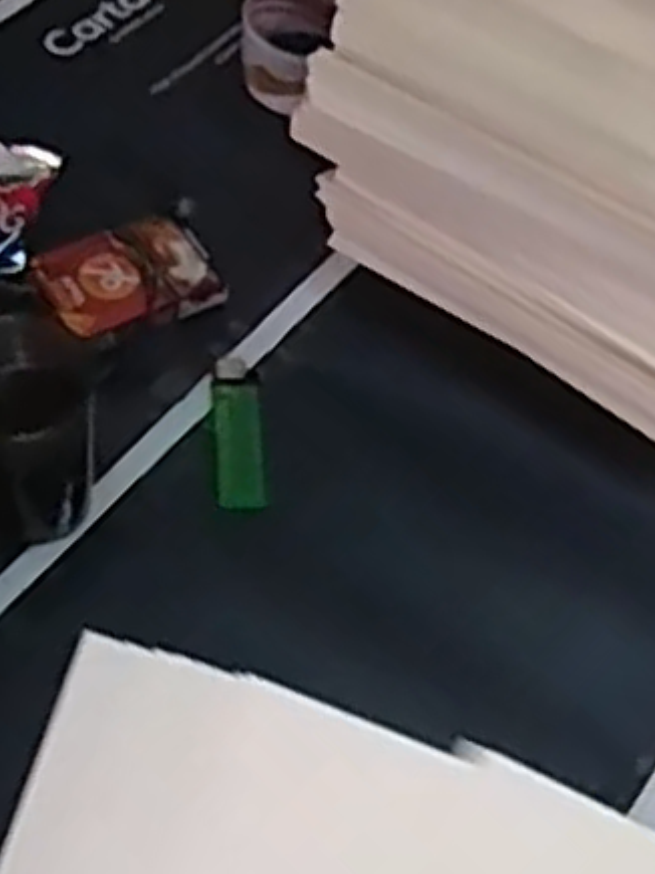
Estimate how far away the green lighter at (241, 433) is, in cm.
63.5
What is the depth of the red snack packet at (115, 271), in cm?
67.7
